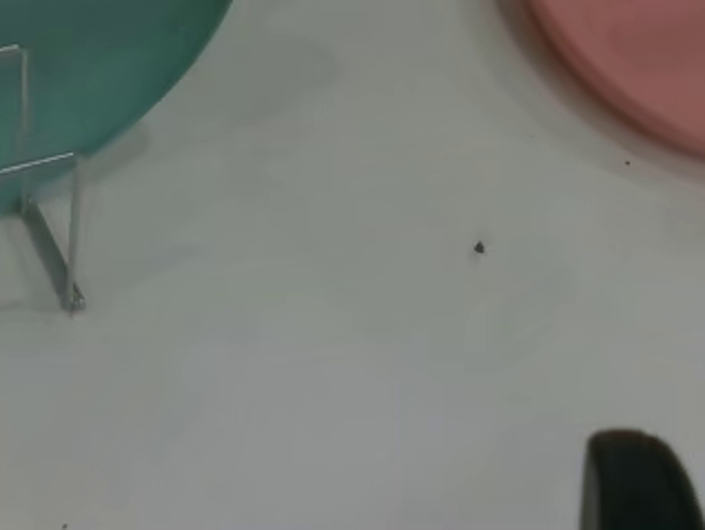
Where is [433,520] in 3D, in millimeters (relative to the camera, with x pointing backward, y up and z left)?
(-446, -83, -26)

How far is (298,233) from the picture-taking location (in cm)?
48.1

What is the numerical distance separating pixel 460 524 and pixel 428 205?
0.121 metres

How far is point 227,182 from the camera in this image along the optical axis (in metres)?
0.481

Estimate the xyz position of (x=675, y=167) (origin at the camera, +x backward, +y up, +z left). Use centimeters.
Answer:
(-55.1, 4.0, -13.1)

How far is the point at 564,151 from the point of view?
536 mm

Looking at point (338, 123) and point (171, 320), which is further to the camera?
point (338, 123)

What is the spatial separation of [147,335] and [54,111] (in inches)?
3.08

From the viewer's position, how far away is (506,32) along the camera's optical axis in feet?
1.823

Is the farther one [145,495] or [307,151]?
[307,151]

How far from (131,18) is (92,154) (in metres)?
0.050

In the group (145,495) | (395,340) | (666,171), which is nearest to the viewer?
(145,495)

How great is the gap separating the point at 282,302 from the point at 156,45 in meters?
0.099

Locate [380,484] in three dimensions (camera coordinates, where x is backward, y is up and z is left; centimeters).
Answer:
(-44.7, -7.2, -0.9)

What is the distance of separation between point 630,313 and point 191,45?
19.7cm

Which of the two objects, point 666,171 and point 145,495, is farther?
point 666,171

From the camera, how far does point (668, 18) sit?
58.2 centimetres

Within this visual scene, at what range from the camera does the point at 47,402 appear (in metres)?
0.425

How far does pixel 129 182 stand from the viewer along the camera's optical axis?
18.47 inches

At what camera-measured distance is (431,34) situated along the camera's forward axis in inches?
21.36

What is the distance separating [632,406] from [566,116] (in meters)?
0.125

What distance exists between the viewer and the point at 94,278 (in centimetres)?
44.9

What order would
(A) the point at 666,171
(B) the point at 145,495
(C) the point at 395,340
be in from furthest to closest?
(A) the point at 666,171
(C) the point at 395,340
(B) the point at 145,495
